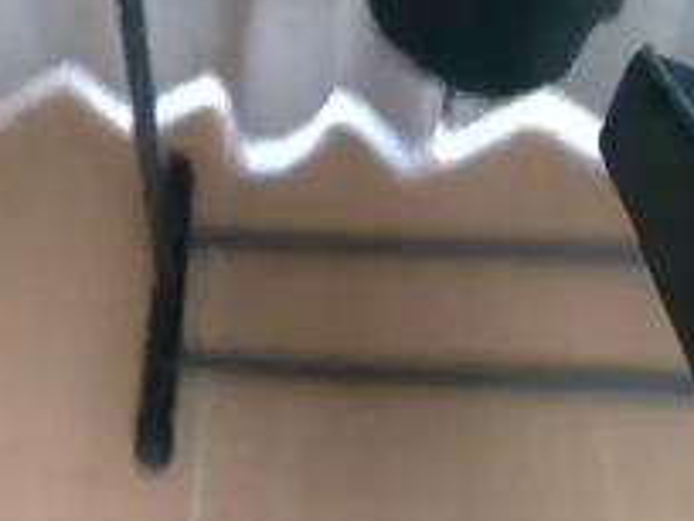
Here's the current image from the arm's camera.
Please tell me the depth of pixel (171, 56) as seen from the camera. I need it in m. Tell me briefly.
Pixel (171, 56) lies at roughly 1.40m from the camera.
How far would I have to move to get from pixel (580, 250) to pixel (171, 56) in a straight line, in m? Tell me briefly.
Pixel (580, 250) and pixel (171, 56) sit about 0.56m from each other.
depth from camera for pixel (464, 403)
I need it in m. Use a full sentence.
The distance between the camera and pixel (464, 403) comes out to 1.35m.
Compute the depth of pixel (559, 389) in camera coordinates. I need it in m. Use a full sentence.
From where the picture was taken, pixel (559, 389) is about 1.37m away.
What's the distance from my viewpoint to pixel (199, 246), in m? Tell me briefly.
The distance between the lens and pixel (199, 246) is 1.45m.
